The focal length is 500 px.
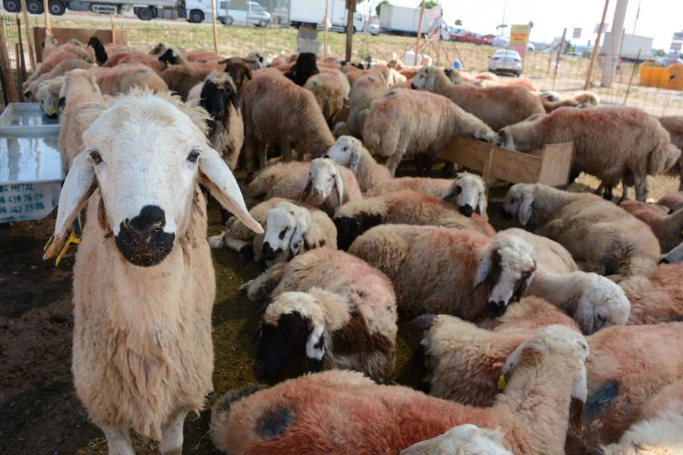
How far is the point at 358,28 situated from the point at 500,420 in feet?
157

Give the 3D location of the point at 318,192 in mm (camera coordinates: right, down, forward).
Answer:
(-252, -383, 5398)

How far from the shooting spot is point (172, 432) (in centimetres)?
266

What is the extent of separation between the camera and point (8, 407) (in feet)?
10.8

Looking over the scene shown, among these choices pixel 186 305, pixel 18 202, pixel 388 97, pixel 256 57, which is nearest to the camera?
pixel 186 305

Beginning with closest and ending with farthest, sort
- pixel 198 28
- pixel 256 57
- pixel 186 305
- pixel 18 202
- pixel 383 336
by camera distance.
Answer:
pixel 186 305, pixel 383 336, pixel 18 202, pixel 256 57, pixel 198 28

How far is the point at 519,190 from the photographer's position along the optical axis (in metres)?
6.60

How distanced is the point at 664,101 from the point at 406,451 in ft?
74.7

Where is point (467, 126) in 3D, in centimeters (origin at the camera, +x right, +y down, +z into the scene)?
(213, -171, 840)

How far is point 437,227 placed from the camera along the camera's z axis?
194 inches

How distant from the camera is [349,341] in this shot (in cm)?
347

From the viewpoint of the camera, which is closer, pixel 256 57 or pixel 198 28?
pixel 256 57

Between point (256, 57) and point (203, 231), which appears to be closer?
point (203, 231)

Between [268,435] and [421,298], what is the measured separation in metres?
2.47

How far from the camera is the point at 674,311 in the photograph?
12.8 ft

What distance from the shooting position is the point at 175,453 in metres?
2.72

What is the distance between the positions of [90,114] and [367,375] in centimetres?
241

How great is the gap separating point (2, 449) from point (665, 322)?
4.61 m

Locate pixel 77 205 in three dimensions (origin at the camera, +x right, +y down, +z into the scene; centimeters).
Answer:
(-110, -9, 206)

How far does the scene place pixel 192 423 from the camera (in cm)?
332

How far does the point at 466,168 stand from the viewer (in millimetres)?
9969

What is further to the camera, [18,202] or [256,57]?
[256,57]

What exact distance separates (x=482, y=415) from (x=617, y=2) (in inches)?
920
